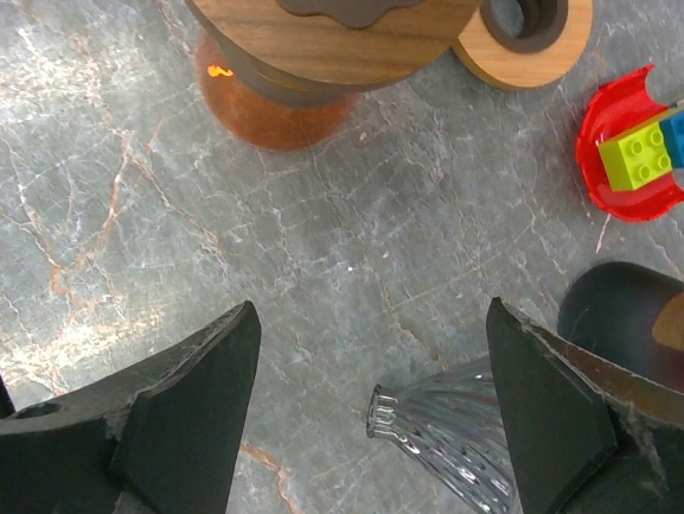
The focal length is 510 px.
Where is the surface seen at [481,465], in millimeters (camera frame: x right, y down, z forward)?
(76, 112, 270)

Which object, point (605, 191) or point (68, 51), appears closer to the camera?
point (68, 51)

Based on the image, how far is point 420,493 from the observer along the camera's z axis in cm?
33.5

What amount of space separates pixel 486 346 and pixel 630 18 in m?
0.250

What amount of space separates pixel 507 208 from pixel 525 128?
5.4 centimetres

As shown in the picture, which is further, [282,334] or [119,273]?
[282,334]

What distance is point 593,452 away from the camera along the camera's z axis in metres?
0.074

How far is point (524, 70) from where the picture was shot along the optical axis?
0.302 m

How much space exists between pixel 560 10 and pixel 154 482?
1.088ft

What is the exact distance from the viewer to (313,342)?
1.021 feet

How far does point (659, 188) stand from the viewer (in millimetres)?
332

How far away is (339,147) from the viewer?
30.6 cm

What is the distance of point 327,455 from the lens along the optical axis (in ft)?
1.046

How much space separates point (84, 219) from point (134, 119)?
0.193 feet

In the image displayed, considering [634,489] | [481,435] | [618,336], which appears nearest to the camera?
[634,489]

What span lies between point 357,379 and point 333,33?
223 mm

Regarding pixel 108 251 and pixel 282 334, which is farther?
pixel 282 334

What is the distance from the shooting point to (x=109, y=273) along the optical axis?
28.4cm

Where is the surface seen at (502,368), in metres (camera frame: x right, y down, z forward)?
(0.041, 0.029, 0.129)

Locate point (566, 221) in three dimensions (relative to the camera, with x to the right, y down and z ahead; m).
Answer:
(0.156, -0.025, 0.344)

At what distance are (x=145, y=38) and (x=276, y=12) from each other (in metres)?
0.169

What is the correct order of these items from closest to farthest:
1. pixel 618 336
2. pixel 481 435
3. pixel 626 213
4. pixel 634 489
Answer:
1. pixel 634 489
2. pixel 481 435
3. pixel 618 336
4. pixel 626 213

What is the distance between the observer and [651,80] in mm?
351
